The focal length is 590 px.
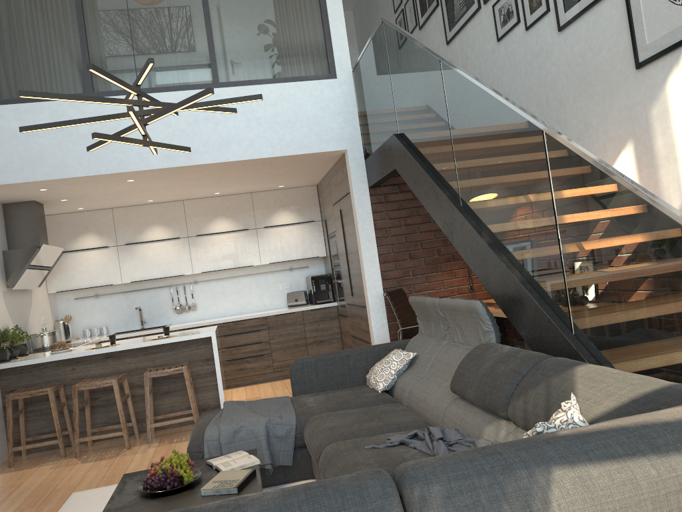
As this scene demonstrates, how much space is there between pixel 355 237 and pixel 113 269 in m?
3.29

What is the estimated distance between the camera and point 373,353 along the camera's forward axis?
4364 mm

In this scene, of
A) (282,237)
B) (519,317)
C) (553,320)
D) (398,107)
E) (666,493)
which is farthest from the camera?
(282,237)

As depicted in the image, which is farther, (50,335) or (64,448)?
(50,335)

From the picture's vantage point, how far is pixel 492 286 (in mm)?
3309

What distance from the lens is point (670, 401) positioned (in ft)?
5.61

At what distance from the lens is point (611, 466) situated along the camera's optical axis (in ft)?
4.61

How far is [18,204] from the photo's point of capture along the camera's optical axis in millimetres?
6077

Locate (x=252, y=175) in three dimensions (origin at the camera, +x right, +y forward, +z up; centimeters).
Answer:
(-96, 640, 88)

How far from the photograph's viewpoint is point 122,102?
112 inches

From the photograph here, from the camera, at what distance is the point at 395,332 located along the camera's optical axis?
226 inches

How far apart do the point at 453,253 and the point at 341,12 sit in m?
2.61

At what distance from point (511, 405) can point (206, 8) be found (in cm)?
475

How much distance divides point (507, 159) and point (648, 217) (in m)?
1.04

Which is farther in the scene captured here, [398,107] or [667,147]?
[398,107]

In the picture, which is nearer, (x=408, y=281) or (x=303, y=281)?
(x=408, y=281)

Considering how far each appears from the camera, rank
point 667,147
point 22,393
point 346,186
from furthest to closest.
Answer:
point 346,186, point 22,393, point 667,147

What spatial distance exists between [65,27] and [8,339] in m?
2.87

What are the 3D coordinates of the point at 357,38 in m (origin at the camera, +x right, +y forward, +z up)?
(0.28, 10.03, 3.69)

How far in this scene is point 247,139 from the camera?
5.58 meters

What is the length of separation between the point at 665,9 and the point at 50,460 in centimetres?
555

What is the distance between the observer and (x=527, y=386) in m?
2.39

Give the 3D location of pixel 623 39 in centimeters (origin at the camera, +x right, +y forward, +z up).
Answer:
(179, 374, 137)
